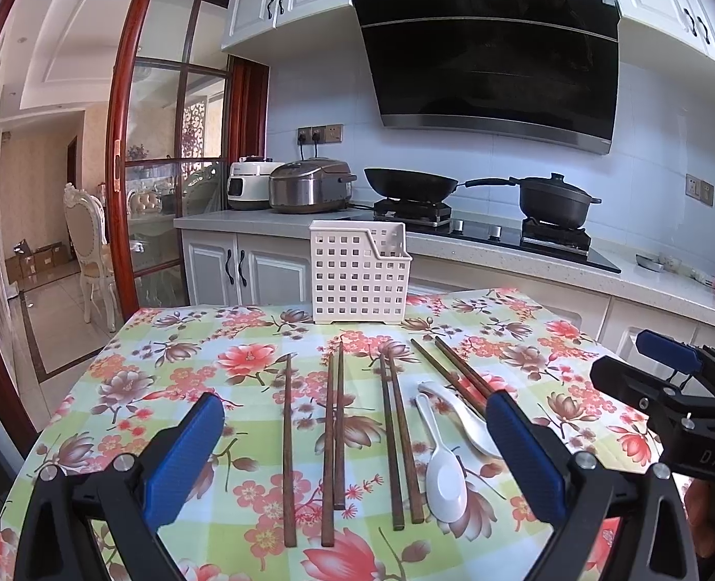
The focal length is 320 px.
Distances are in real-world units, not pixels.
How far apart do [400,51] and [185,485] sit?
4.071 feet

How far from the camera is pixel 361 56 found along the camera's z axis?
1.184 m

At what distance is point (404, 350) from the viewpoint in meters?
0.414

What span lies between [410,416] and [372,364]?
101 millimetres

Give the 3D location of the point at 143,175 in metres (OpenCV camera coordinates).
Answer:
(-0.944, -0.525, 1.104)

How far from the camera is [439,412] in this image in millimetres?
294

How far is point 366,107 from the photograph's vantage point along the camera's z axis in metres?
1.256

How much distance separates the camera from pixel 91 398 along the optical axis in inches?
10.00

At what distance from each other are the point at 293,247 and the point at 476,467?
2.634ft

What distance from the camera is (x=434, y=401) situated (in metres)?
0.312

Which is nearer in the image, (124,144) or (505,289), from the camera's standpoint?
(505,289)

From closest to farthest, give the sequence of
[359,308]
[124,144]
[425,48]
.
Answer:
[359,308]
[425,48]
[124,144]

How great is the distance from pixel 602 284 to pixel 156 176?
5.444 feet

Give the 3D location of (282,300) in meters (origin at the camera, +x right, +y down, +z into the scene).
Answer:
(-0.245, 0.031, 1.012)

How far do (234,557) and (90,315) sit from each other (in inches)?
112.18

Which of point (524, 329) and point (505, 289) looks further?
point (505, 289)

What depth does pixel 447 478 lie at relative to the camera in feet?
0.644

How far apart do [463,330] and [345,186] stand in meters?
0.902

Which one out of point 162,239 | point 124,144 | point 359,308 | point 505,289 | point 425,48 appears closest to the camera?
point 359,308

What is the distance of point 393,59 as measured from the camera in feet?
3.015

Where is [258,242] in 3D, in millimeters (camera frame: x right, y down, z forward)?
(-321, -157, 983)

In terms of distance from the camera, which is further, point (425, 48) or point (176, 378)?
point (425, 48)

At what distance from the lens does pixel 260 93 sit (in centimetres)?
143.3
